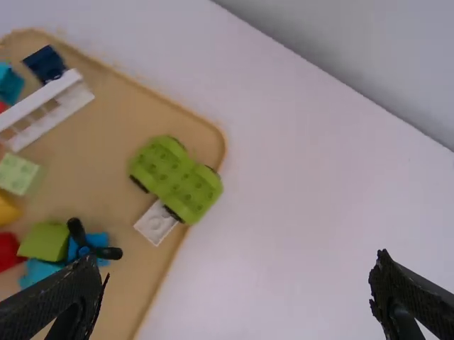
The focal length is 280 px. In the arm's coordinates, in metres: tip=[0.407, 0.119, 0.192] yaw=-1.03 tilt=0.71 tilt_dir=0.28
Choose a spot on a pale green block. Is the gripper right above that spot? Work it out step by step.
Pale green block: pixel (18, 174)
Where the gripper would land: (190, 247)
Gap right in the picture ~ -0.166 m
Gap up in the picture ~ 0.071 m
Picture right, in the arm's axes = (cos(yaw), sin(yaw)) = (cos(-1.03), sin(-1.03)) = (0.515, -0.857)
Picture up, in the arm's axes = (-sin(yaw), cos(yaw)) = (0.857, 0.515)
Move = gap right * picture right + gap up * picture up = -0.166 * (0.515, -0.857) + 0.071 * (0.857, 0.515) = (-0.025, 0.179) m
New position = tip + move = (0.407, 0.119) + (-0.025, 0.179) = (0.382, 0.298) m
Length of the move = sqrt((-0.025)**2 + 0.179**2) = 0.181 m
Lined up (within 0.02 m)? 0.181 >= 0.02, so no
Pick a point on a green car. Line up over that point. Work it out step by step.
Green car: pixel (176, 178)
Where the gripper would land: (190, 247)
Gap right in the picture ~ -0.018 m
Gap up in the picture ~ 0.070 m
Picture right, in the arm's axes = (cos(yaw), sin(yaw)) = (cos(-1.03), sin(-1.03)) = (0.515, -0.857)
Picture up, in the arm's axes = (-sin(yaw), cos(yaw)) = (0.857, 0.515)
Move = gap right * picture right + gap up * picture up = -0.018 * (0.515, -0.857) + 0.070 * (0.857, 0.515) = (0.051, 0.051) m
New position = tip + move = (0.407, 0.119) + (0.051, 0.051) = (0.458, 0.170) m
Length of the move = sqrt(0.051**2 + 0.051**2) = 0.072 m
Lined up before the move (within 0.02 m)? 0.072 >= 0.02, so no
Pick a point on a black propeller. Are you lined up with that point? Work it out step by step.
Black propeller: pixel (85, 244)
Where the gripper would land: (190, 247)
Gap right in the picture ~ -0.100 m
Gap up in the picture ~ 0.006 m
Picture right, in the arm's axes = (cos(yaw), sin(yaw)) = (cos(-1.03), sin(-1.03)) = (0.515, -0.857)
Picture up, in the arm's axes = (-sin(yaw), cos(yaw)) = (0.857, 0.515)
Move = gap right * picture right + gap up * picture up = -0.100 * (0.515, -0.857) + 0.006 * (0.857, 0.515) = (-0.046, 0.089) m
New position = tip + move = (0.407, 0.119) + (-0.046, 0.089) = (0.361, 0.208) m
Length of the move = sqrt((-0.046)**2 + 0.089**2) = 0.100 m
Lined up (within 0.02 m)? 0.100 >= 0.02, so no
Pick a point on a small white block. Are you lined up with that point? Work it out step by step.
Small white block: pixel (155, 222)
Where the gripper would land: (190, 247)
Gap right in the picture ~ -0.039 m
Gap up in the picture ~ 0.027 m
Picture right, in the arm's axes = (cos(yaw), sin(yaw)) = (cos(-1.03), sin(-1.03)) = (0.515, -0.857)
Picture up, in the arm's axes = (-sin(yaw), cos(yaw)) = (0.857, 0.515)
Move = gap right * picture right + gap up * picture up = -0.039 * (0.515, -0.857) + 0.027 * (0.857, 0.515) = (0.003, 0.047) m
New position = tip + move = (0.407, 0.119) + (0.003, 0.047) = (0.410, 0.166) m
Length of the move = sqrt(0.003**2 + 0.047**2) = 0.047 m
Lined up (within 0.02 m)? 0.047 >= 0.02, so no
